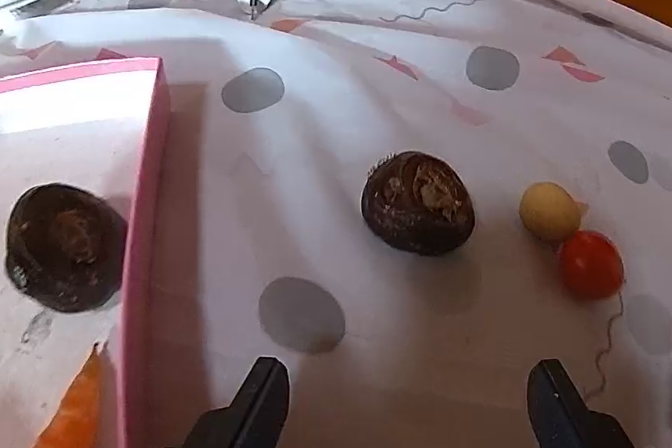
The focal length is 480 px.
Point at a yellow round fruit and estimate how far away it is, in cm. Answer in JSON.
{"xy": [547, 210], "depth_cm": 20.1}
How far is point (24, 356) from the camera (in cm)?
12.3
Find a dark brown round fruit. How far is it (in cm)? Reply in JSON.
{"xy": [416, 203], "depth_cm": 17.8}
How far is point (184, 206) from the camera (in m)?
0.173
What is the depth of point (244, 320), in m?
0.153
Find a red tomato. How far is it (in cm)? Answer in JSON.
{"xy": [590, 267], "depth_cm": 18.6}
